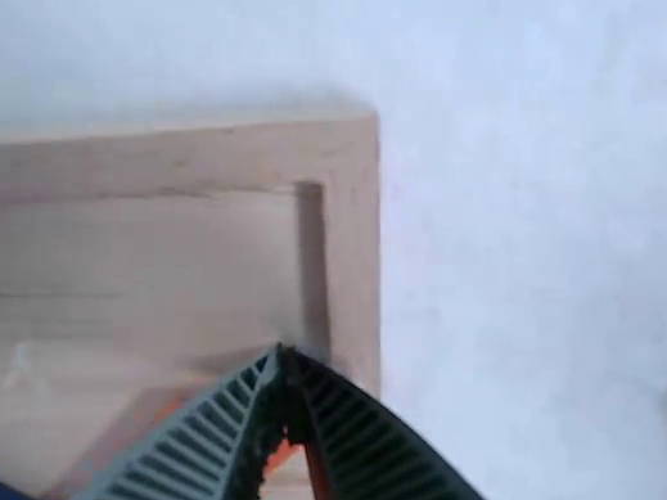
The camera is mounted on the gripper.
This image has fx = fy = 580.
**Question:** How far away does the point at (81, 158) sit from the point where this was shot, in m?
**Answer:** 0.091 m

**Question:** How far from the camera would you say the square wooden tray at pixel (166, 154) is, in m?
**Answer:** 0.091 m

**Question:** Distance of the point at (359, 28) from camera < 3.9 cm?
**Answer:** no

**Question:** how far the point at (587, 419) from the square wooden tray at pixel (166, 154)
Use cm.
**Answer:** 10.0 cm

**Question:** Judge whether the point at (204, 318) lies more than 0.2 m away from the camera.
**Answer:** no

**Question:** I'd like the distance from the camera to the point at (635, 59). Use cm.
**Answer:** 8.5 cm

